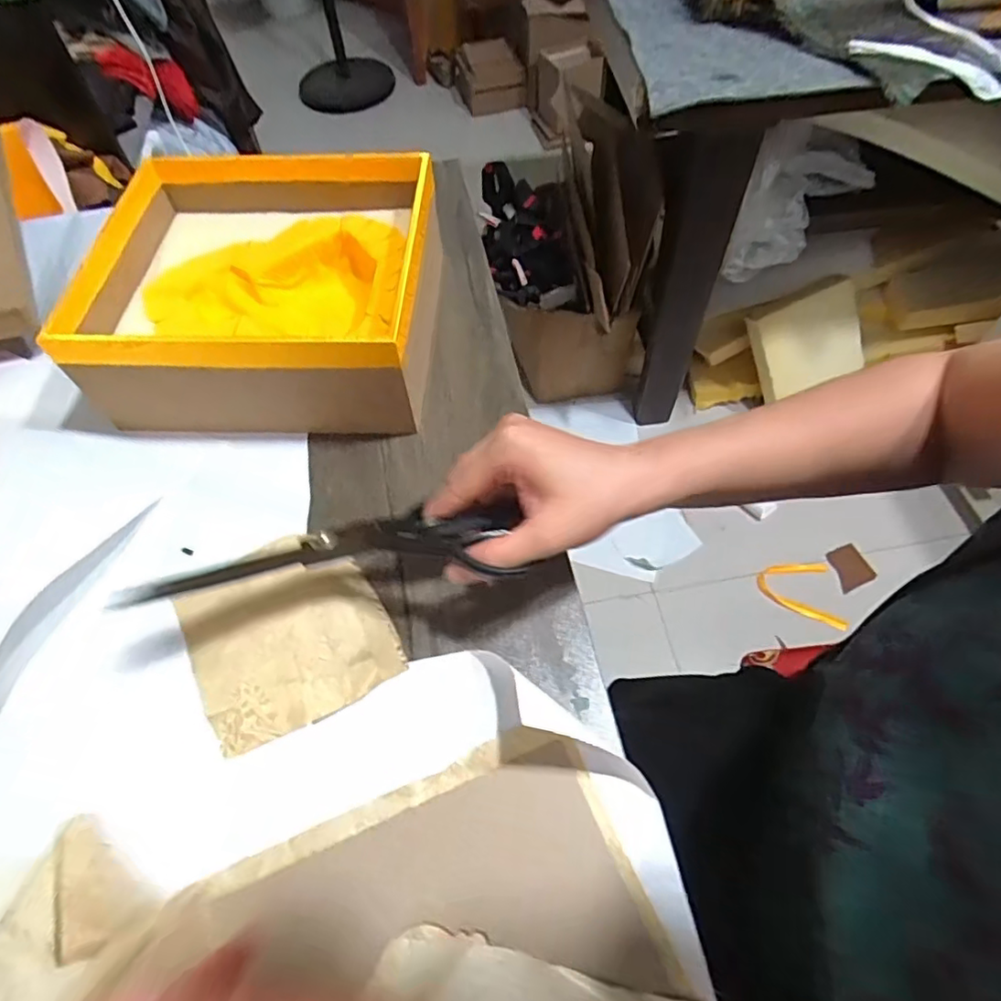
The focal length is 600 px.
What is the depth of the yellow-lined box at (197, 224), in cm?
48.4
